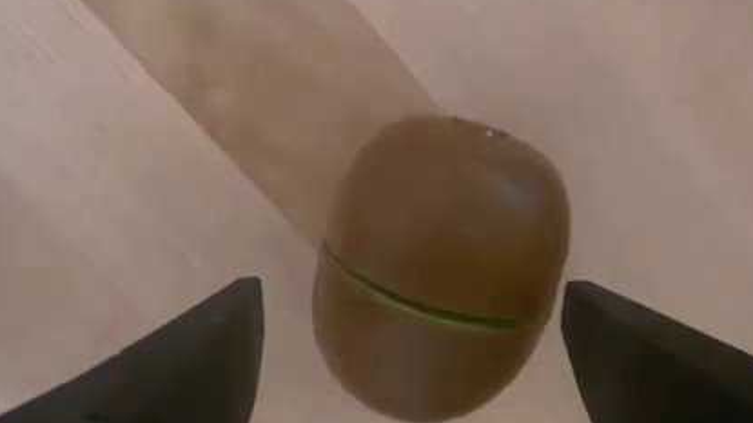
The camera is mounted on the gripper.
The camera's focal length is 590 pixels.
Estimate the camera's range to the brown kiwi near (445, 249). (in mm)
107mm or so.

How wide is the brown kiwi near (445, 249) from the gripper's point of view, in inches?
It measures about 1.8in.

